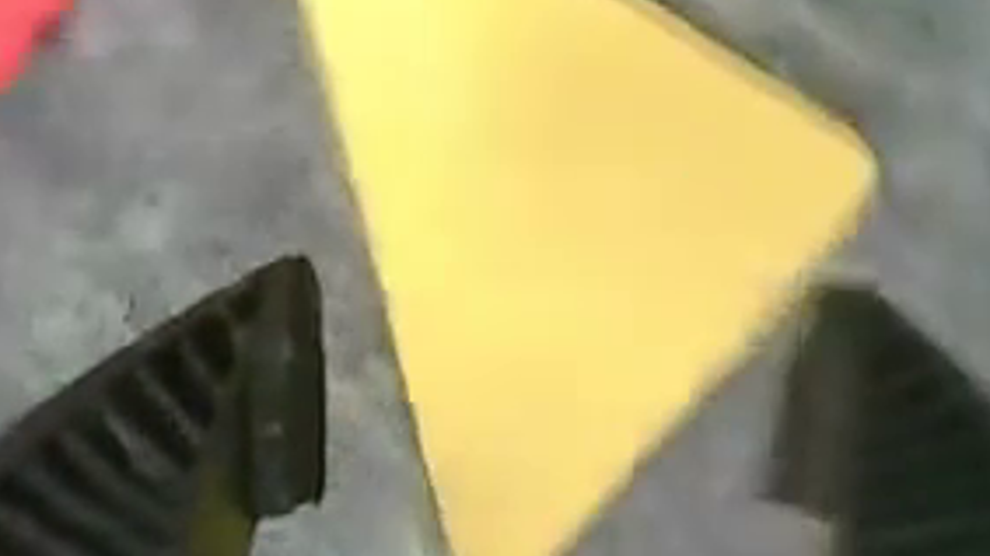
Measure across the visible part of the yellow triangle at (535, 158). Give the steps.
Physical span ≈ 4.3 cm
Endpoints: (363, 205), (788, 90)
Span in pixels = √((788 − 363)² + (205 − 90)²) = 440 px
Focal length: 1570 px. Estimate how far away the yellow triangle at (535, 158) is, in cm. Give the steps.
Distance = focal length × physical span ÷ span in pixels = 1570 × 4.3 ÷ 440 = 15.3 cm
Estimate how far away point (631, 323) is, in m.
0.16
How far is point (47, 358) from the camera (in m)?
0.17
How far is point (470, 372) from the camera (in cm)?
16.3
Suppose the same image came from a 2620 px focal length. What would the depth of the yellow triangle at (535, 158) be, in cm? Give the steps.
Distance = focal length × physical span ÷ span in pixels = 2620 × 4.3 ÷ 440 = 25.6 cm
